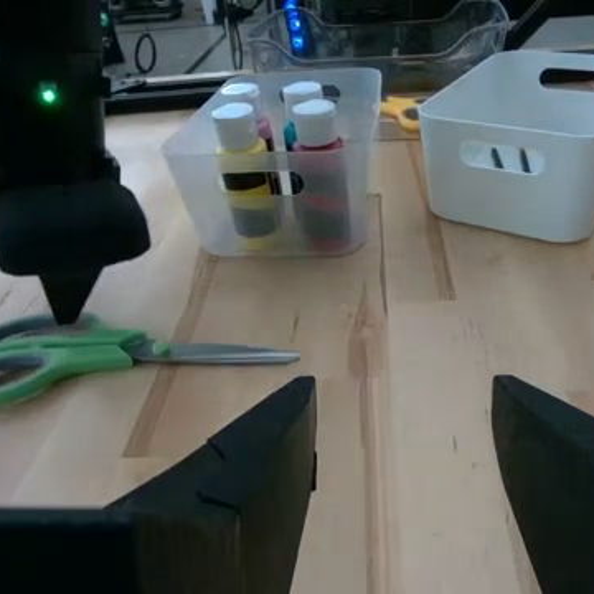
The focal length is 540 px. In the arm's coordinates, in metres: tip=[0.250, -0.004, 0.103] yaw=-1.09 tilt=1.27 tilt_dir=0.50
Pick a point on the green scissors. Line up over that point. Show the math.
Green scissors: pixel (89, 357)
Spot straight below the gripper: below the image
Gap right in the image ≈ -0.173 m
Gap up in the image ≈ 0.147 m
Image right, in the arm's axes = (cos(yaw), sin(yaw)) = (cos(-1.09), sin(-1.09)) = (0.462, -0.887)
Image up, in the arm's axes = (-sin(yaw), cos(yaw)) = (0.887, 0.462)
Move = gap right × image right + gap up × image up = -0.173 × (0.462, -0.887) + 0.147 × (0.887, 0.462) = (0.050, 0.221) m
New position = tip + move = (0.250, -0.004) + (0.050, 0.221) = (0.300, 0.217) m
Length of the move = √(0.050² + 0.221²) = 0.227 m
Already lined up (within 0.02 m)? 0.227 ≥ 0.02, so no
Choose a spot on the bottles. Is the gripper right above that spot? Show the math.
Bottles: pixel (245, 170)
Spot straight below the gripper: below the image
Gap right in the image ≈ -0.089 m
Gap up in the image ≈ 0.255 m
Image right, in the arm's axes = (cos(yaw), sin(yaw)) = (cos(-1.09), sin(-1.09)) = (0.462, -0.887)
Image up, in the arm's axes = (-sin(yaw), cos(yaw)) = (0.887, 0.462)
Move = gap right × image right + gap up × image up = -0.089 × (0.462, -0.887) + 0.255 × (0.887, 0.462) = (0.185, 0.197) m
New position = tip + move = (0.250, -0.004) + (0.185, 0.197) = (0.435, 0.193) m
Length of the move = √(0.185² + 0.197²) = 0.270 m
Lined up (within 0.02 m)? 0.270 ≥ 0.02, so no
